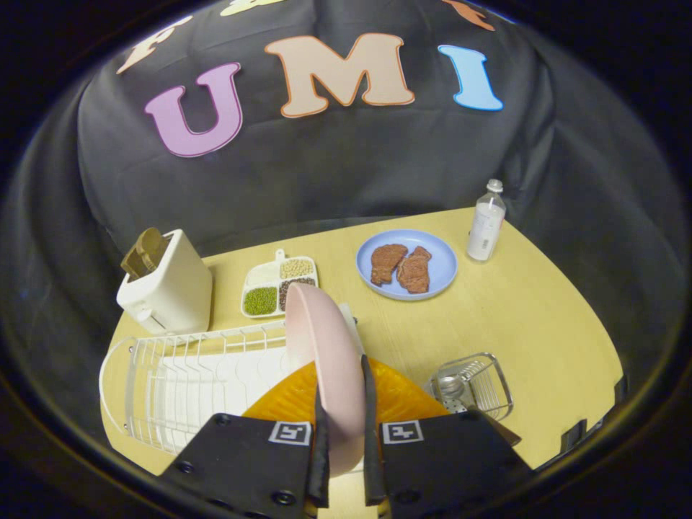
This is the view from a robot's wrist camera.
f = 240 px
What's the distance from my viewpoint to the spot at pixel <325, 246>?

About 562 mm

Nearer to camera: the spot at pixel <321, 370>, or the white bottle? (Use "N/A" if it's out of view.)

The spot at pixel <321, 370>

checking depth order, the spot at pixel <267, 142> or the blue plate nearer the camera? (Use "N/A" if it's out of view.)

The blue plate

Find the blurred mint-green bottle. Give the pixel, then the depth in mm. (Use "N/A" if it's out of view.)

N/A

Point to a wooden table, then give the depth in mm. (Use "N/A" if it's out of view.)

<531, 317>, 315 mm

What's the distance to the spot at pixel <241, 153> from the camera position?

About 507 mm

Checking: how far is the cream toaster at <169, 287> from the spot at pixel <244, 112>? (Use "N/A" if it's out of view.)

About 486 mm

